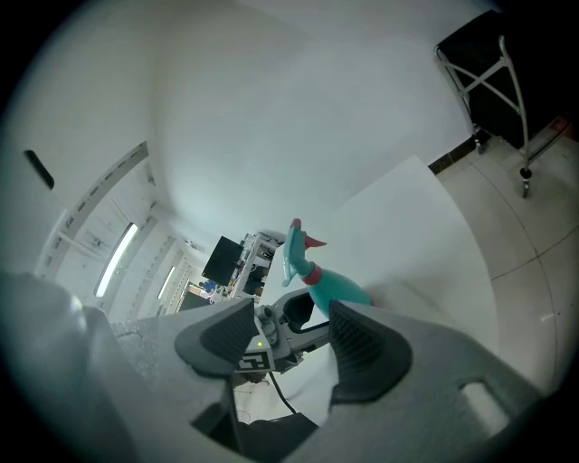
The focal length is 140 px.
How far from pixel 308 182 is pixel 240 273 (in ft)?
4.444

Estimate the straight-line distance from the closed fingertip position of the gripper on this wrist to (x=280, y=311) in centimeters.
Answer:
14.9

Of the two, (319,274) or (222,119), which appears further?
(222,119)

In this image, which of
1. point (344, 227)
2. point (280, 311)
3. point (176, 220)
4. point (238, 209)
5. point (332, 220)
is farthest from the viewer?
point (176, 220)

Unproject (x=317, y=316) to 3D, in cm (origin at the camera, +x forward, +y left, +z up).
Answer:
(31.3, -6.8, -21.6)

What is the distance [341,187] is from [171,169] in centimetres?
204.2

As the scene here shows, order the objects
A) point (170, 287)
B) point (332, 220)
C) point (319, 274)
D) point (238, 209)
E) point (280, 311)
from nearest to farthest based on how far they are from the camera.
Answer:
1. point (319, 274)
2. point (280, 311)
3. point (332, 220)
4. point (238, 209)
5. point (170, 287)

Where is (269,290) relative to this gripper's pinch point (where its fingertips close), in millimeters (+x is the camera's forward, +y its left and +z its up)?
(522, 96, -235)

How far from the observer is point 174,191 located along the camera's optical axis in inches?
66.42

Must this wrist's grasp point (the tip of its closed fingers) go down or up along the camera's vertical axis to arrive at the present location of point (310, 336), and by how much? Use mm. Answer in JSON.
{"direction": "down", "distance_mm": 97}

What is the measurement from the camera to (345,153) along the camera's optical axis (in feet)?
2.997

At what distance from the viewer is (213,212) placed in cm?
188.4

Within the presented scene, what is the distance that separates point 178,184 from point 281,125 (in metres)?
1.653

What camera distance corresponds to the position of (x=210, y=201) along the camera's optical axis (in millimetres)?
1702

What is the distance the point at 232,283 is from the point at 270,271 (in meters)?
1.177

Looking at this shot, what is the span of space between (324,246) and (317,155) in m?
0.847

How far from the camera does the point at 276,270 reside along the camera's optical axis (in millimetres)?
677

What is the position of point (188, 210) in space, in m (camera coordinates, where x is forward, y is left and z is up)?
(2.001, 1.727, 0.360)

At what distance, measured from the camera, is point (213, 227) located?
226.7cm

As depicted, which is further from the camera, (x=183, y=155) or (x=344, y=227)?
(x=183, y=155)

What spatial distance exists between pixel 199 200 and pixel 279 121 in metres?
1.565

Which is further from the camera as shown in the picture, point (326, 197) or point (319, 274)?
point (326, 197)

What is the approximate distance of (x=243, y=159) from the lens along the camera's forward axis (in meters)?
1.131

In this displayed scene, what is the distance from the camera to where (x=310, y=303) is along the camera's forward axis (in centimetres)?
24.2

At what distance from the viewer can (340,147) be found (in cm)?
89.1

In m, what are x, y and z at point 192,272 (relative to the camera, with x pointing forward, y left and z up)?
(4.899, 4.111, -1.731)

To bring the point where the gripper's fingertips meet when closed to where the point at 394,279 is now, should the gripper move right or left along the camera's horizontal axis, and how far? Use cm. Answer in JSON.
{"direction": "right", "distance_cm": 19.2}
